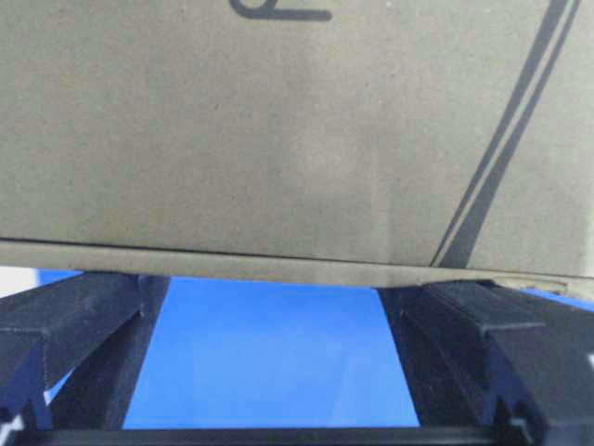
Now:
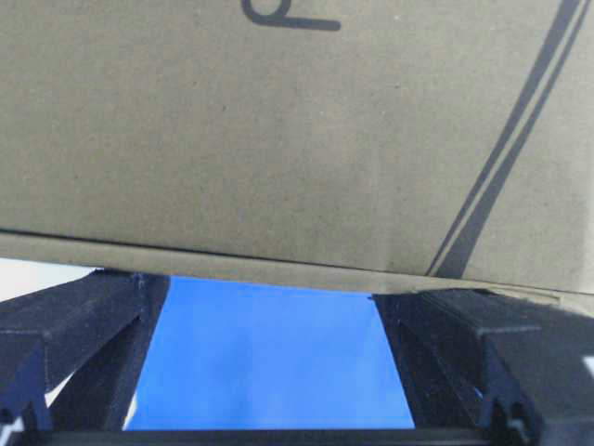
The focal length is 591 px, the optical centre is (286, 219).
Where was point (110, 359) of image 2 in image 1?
on the gripper
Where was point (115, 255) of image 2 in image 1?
moved
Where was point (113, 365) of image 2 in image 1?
on the gripper
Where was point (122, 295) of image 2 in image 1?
on the gripper
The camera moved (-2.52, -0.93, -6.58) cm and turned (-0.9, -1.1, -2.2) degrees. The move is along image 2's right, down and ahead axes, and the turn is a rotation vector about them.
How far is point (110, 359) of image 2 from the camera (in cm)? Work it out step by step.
Same point in image 1: it moves with the camera, so can't triangulate
Depth ≈ 12.8 cm
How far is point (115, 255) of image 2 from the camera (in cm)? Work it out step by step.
Same point in image 1: it moved, so can't triangulate
Depth ≈ 11.8 cm
